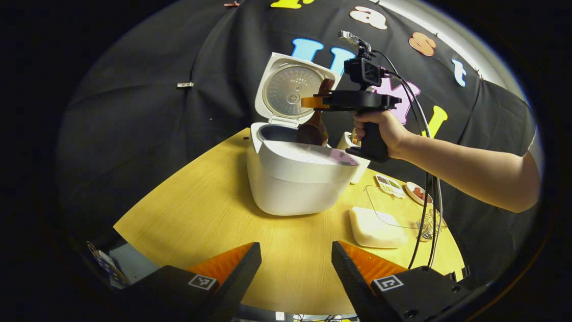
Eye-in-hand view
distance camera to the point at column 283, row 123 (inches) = 20
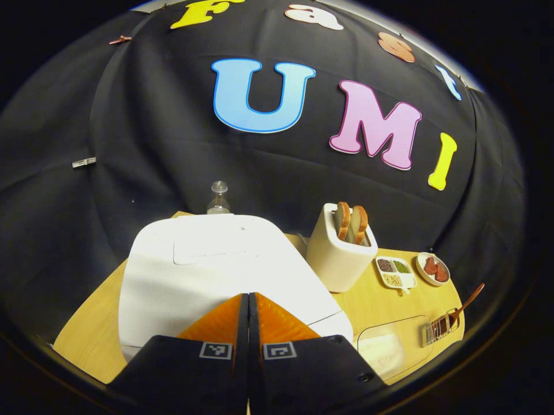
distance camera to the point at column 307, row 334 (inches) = 3
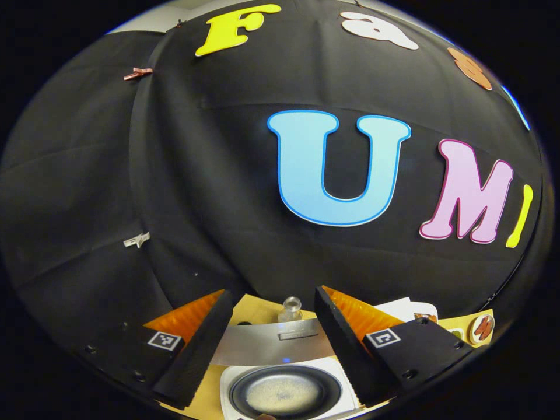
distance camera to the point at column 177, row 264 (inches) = 23
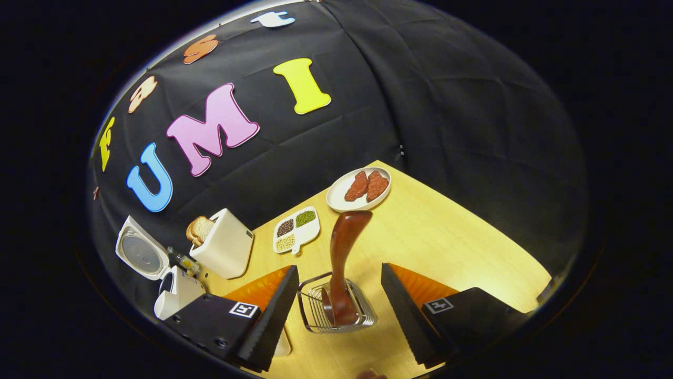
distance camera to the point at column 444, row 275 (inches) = 8
